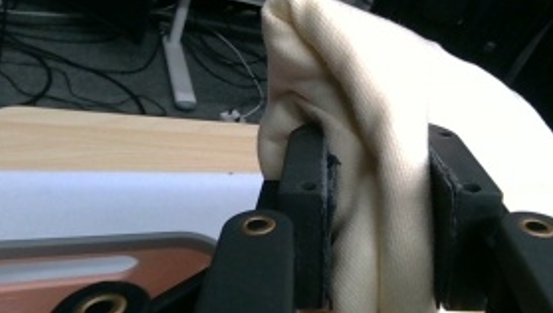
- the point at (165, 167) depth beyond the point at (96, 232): 9.4 cm.
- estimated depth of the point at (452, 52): 260.3 cm.
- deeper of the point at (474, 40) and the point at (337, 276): The point at (474, 40).
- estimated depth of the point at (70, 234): 34.2 cm.
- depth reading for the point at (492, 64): 155.8 cm.
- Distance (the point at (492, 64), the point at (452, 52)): 112.8 cm.
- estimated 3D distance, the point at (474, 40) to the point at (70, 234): 268.4 cm.
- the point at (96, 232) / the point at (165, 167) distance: 10.8 cm.
